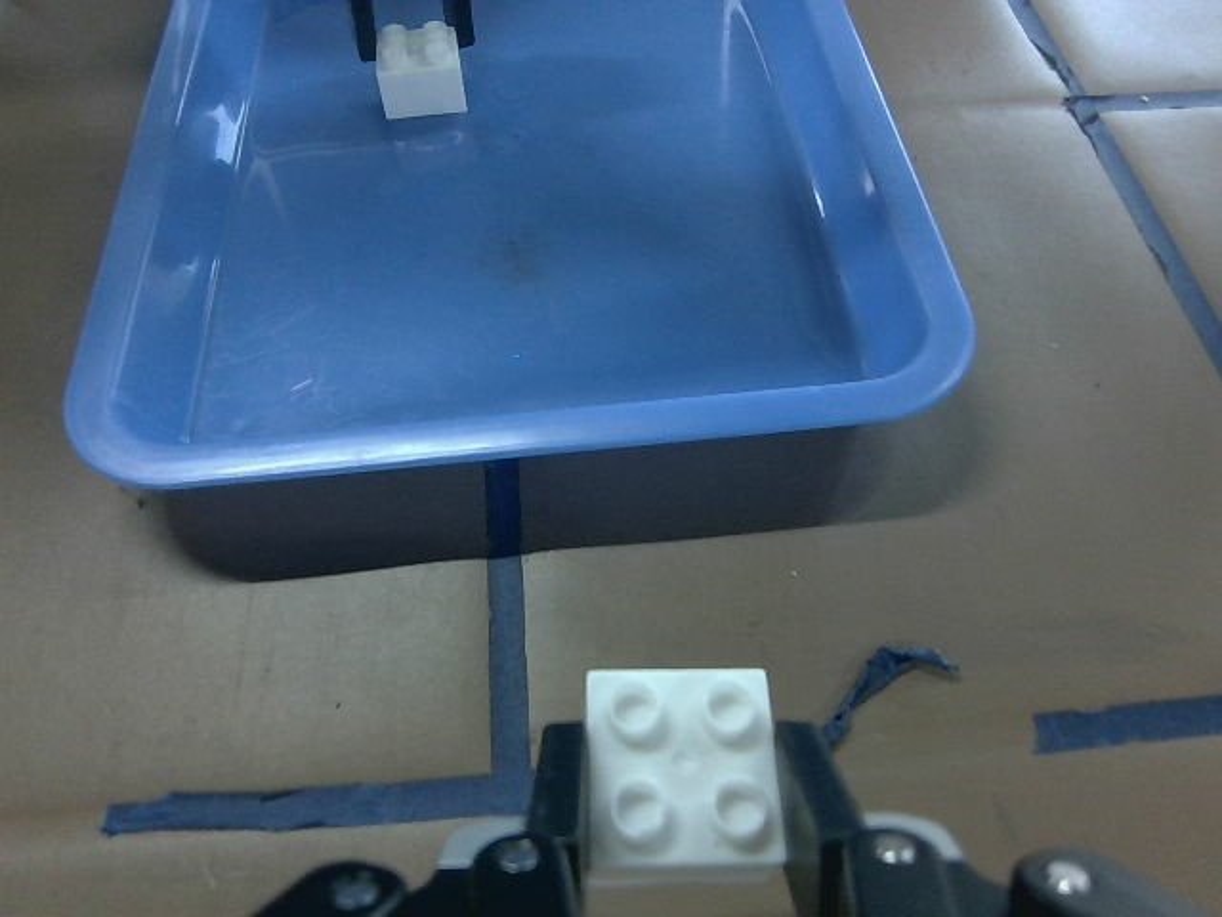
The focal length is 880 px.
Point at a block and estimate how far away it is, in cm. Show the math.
Position in the image: (680, 778)
Opposite edges: (682, 671), (687, 879)
Span in pixels = √((687 - 682)² + (879 - 671)²) = 208 px
True span ≈ 3.2 cm
Distance = focal length · true span / span in pixels = 880 · 3.2 / 208 = 13.5 cm
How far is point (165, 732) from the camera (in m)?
0.230
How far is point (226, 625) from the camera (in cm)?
24.5
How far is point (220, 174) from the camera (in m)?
0.336
